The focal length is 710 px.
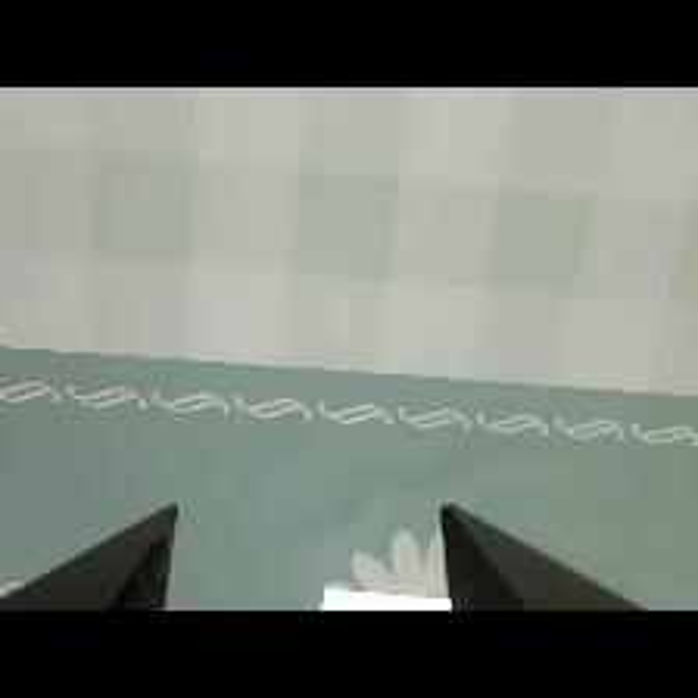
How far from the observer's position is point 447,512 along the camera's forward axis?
19.3 cm

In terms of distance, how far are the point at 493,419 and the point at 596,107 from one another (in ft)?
0.43

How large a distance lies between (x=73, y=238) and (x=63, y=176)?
0.078 ft

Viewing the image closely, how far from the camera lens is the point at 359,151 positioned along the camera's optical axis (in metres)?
0.28

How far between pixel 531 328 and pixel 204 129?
0.517ft

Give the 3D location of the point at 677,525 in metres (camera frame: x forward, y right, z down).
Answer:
(0.340, 0.178, 0.065)

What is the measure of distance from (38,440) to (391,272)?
0.17m

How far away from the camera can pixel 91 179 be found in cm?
27.7

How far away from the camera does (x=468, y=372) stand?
0.31 metres

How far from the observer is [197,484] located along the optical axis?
1.051 ft

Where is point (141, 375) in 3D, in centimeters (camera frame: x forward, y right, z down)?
(30.3, -6.8, -0.6)

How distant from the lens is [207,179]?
0.28 meters

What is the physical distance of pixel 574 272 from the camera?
0.30 meters

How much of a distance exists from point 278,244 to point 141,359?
0.246ft

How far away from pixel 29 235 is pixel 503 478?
228 mm

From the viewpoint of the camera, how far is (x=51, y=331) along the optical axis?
295mm

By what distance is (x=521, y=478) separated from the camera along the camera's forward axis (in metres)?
0.33

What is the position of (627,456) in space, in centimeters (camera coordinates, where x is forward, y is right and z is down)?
(32.7, 14.9, 3.1)
